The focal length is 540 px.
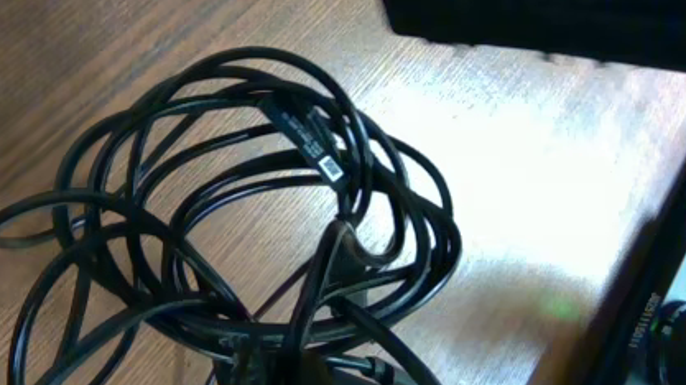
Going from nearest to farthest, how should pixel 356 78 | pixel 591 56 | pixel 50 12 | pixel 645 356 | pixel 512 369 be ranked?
pixel 591 56
pixel 50 12
pixel 356 78
pixel 512 369
pixel 645 356

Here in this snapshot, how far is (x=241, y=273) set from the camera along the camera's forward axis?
0.253m

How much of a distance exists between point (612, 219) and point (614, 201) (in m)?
0.013

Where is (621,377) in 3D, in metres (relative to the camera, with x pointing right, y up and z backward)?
(0.175, -0.117, -0.355)

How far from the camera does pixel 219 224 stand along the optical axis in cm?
24.8

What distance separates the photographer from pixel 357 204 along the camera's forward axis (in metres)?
0.176

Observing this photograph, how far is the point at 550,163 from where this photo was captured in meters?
0.366

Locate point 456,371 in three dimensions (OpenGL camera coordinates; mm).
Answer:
(65, -104, -320)

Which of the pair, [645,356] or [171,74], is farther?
[645,356]

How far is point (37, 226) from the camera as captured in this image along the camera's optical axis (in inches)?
8.17

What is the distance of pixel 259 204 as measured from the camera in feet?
0.848

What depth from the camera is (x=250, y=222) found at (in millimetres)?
256

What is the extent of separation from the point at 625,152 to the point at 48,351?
39.3 cm

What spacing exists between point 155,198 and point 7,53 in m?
0.084

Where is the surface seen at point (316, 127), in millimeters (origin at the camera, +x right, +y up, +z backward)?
(-9, 21, -170)

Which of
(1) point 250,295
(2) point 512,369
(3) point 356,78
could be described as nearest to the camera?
(1) point 250,295

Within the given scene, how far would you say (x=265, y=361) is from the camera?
0.086m

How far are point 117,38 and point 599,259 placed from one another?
339mm

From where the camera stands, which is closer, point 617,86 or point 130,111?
point 130,111

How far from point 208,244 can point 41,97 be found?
0.095 meters

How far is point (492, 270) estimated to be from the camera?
0.336 meters

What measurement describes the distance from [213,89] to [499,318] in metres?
0.220

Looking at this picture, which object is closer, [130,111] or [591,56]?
[591,56]
